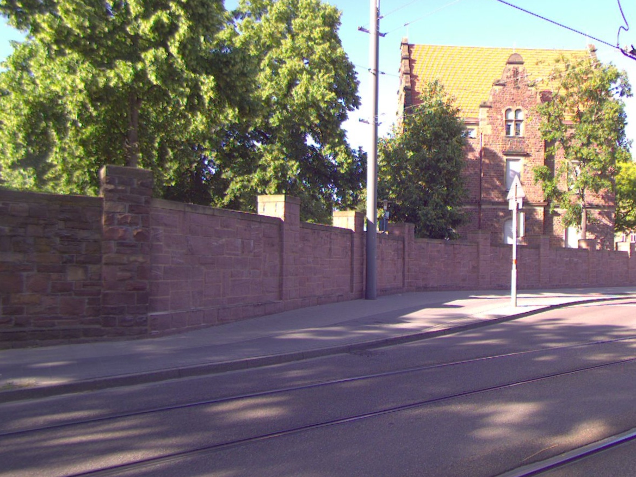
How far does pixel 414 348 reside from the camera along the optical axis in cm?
892

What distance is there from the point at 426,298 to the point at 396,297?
0.98 meters

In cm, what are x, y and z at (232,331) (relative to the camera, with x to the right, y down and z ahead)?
(-151, 160, 974)

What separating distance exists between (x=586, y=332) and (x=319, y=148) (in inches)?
937

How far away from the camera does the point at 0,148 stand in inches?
642

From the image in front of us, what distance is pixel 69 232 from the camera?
9067mm

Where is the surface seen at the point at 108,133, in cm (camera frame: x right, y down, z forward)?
(-742, -358, 2027)

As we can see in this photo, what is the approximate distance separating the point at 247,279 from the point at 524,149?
36.2 metres

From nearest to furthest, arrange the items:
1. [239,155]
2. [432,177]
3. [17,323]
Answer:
[17,323] < [432,177] < [239,155]

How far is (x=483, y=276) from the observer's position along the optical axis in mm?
23810

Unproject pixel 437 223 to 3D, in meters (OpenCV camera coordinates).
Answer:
(5.81, -0.69, 25.53)

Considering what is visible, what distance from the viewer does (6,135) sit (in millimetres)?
16306

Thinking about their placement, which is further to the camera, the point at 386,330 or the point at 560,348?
the point at 386,330

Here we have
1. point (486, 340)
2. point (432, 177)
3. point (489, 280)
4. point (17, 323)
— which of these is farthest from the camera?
point (432, 177)

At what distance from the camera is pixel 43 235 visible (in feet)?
29.1

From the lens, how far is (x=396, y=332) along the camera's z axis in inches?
398

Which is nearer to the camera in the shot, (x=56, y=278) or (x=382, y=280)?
(x=56, y=278)

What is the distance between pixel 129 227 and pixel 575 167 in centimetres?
4175

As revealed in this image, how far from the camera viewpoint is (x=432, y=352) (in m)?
8.60

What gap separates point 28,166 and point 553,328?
15.0 meters

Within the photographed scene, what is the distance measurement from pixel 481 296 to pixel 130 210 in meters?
12.5

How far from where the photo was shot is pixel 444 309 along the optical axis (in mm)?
13516

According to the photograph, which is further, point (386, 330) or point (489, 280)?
point (489, 280)
